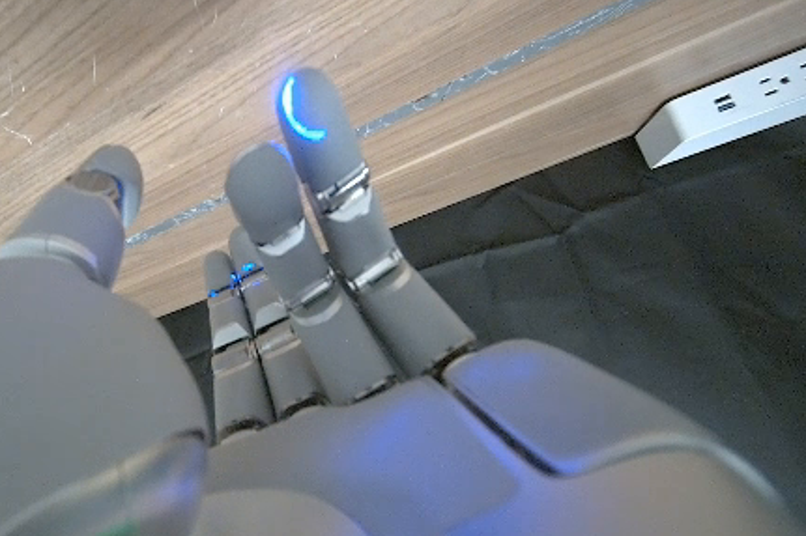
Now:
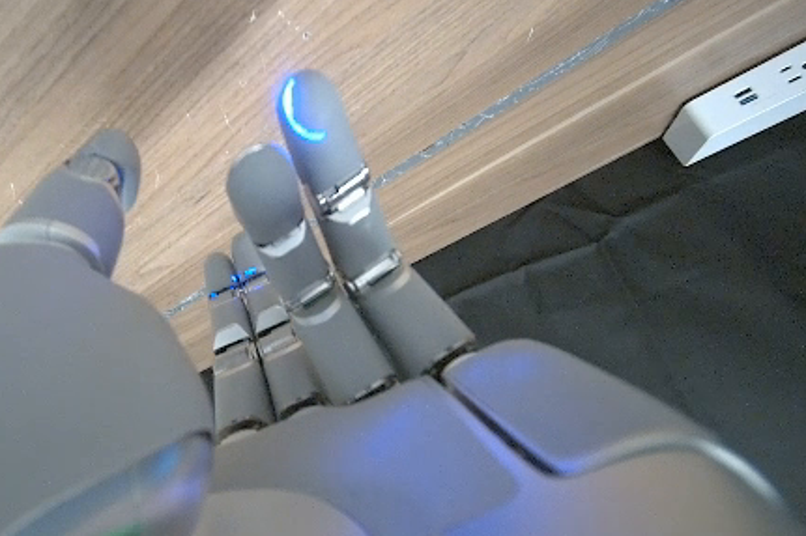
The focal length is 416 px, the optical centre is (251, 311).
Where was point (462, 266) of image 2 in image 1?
[425, 243]
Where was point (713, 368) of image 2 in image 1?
[646, 370]
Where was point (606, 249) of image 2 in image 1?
[566, 243]
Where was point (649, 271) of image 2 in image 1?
[603, 270]
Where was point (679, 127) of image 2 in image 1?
[655, 127]
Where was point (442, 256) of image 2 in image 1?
[406, 230]
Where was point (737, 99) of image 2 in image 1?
[716, 105]
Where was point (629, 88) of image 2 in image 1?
[627, 71]
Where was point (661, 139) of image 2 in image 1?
[633, 137]
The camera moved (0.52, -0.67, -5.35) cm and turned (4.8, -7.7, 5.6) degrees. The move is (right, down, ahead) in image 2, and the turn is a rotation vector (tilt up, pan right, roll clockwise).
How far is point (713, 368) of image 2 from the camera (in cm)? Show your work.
In image 1: (646, 370)
Lens distortion: small
With the camera's turn undone = (646, 370) rotated by (-4.8, 7.7, -5.6) degrees = (782, 370)
Disparity in x = 782 - 713 = 69 px
Pixels from centre = 782 - 251 = 531 px
Depth = (focal length * move right - pixels from centre * move ahead) / disparity = (416 * 0.52 - 531 * (-5.35)) / 69 = (216.32 - (-2840.85)) / 69 = 3057.17 / 69 = 44.3 cm
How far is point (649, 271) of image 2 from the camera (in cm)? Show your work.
In image 1: (603, 270)
Lens distortion: small
With the camera's turn undone = (603, 270) rotated by (-4.8, 7.7, -5.6) degrees = (703, 260)
Disparity in x = 703 - 649 = 54 px
Pixels from centre = 703 - 251 = 452 px
Depth = (focal length * move right - pixels from centre * move ahead) / disparity = (416 * 0.52 - 452 * (-5.35)) / 54 = (216.32 - (-2418.2)) / 54 = 2634.52 / 54 = 48.8 cm
